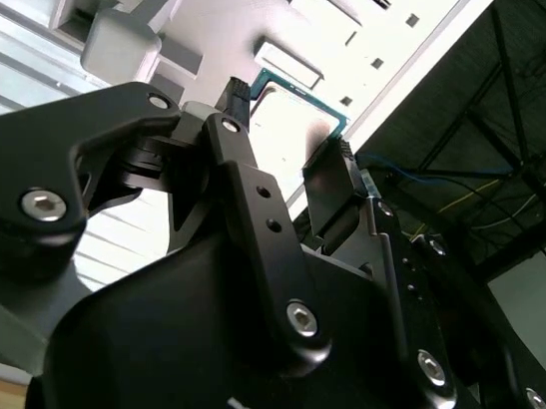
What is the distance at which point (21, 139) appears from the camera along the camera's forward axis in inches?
2.78

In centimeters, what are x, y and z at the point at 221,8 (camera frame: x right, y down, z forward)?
(-3.9, -14.6, 29.1)

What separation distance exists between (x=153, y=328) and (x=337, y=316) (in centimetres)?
3.9

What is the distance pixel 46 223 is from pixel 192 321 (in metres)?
0.028

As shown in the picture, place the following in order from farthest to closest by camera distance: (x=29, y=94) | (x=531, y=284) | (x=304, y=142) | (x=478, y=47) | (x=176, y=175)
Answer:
(x=531, y=284) → (x=478, y=47) → (x=29, y=94) → (x=304, y=142) → (x=176, y=175)

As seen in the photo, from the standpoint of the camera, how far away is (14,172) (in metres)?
0.065

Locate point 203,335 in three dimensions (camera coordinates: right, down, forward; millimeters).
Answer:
(-12, 22, 65)

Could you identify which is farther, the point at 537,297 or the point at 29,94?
the point at 537,297

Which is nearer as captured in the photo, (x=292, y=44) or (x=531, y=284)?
(x=292, y=44)

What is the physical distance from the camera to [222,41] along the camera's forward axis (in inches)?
12.06

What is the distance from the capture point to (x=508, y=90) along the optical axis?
1.022 meters

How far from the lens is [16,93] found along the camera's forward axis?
1.094 feet

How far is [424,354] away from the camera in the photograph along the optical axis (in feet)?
0.255

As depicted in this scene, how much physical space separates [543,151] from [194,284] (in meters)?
1.618

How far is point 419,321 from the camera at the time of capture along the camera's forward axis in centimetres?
8.5

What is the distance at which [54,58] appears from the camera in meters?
0.316

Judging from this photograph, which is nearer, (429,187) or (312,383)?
(312,383)

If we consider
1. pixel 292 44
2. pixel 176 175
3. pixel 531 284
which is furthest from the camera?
pixel 531 284

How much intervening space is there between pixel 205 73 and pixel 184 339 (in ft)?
0.960

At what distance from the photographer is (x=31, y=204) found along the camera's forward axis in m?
0.062

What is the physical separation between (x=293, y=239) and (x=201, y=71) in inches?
10.69

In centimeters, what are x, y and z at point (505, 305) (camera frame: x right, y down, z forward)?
(72.6, 31.7, 126.1)

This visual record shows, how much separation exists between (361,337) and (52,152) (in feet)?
0.234
